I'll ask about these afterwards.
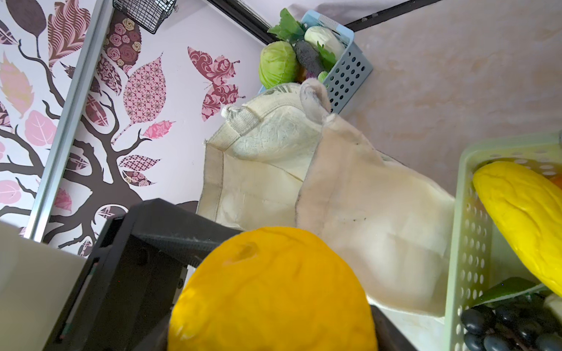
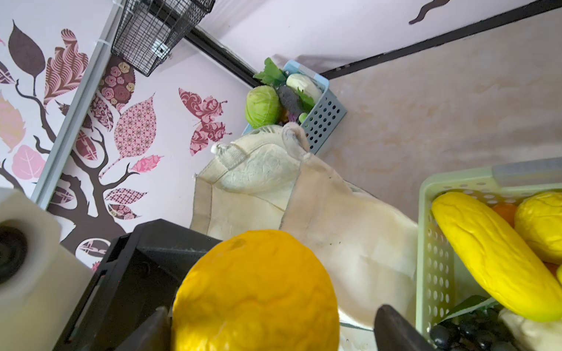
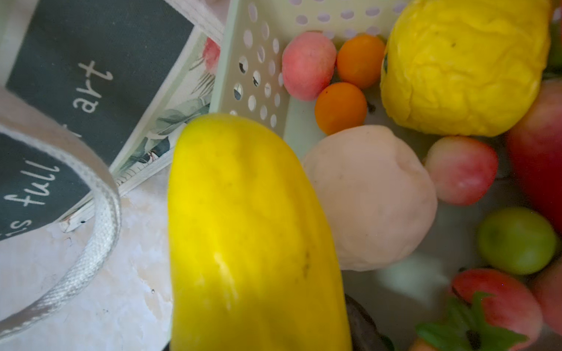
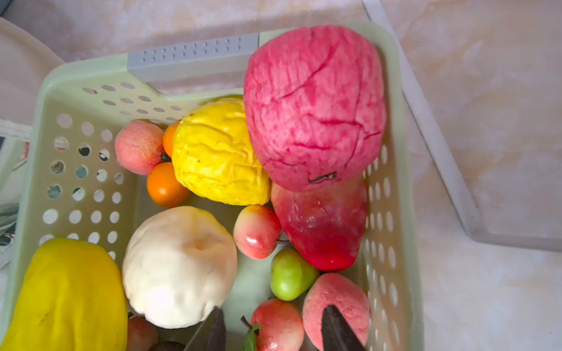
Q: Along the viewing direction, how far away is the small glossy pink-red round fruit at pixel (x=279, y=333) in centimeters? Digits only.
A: 14.9
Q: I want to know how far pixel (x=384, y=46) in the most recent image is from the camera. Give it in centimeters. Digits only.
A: 11.3
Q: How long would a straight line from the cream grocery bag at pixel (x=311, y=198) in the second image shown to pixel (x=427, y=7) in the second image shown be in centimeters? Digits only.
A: 42.1
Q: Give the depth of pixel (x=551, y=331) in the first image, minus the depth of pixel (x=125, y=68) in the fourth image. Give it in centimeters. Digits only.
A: 5.9
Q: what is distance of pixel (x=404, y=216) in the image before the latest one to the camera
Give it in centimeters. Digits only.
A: 10.7
